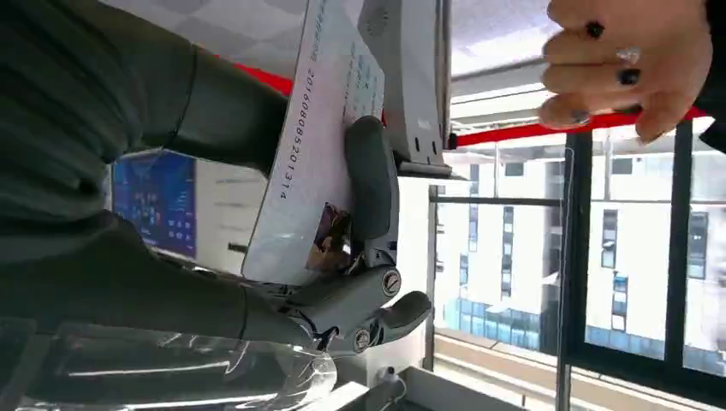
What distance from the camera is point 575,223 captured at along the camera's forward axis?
3.01 m

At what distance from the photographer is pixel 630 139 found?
284.0 centimetres

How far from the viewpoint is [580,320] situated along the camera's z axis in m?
2.97

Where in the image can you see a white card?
(312, 163)
